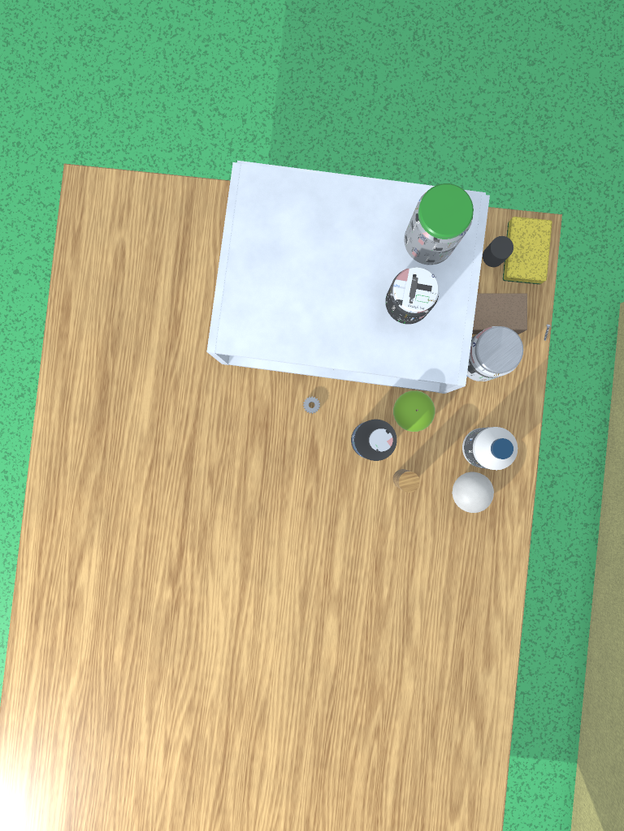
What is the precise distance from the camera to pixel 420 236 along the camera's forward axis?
0.96 meters

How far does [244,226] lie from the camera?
1072 mm

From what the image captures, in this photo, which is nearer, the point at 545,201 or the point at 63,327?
the point at 63,327

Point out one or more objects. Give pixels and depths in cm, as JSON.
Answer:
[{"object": "sponge", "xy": [528, 250], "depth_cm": 121.2}]

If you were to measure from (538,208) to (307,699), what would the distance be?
1.32 meters

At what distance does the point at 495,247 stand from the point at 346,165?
33.24 inches

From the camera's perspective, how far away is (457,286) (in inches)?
42.03

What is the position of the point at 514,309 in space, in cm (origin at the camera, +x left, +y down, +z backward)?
(-31.5, -16.5, -118.9)

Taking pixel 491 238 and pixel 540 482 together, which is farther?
pixel 540 482

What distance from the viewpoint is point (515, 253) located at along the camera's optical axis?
3.975 ft

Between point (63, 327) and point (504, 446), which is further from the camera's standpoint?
point (63, 327)

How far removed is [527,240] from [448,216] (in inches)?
13.33

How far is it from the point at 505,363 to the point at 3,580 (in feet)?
4.57

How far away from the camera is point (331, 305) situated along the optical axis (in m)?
1.07

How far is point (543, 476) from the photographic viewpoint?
189.0 cm

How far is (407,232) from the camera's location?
1026 millimetres

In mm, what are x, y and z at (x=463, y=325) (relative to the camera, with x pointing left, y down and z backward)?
(-211, -125, -1066)

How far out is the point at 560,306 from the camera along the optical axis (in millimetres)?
1903
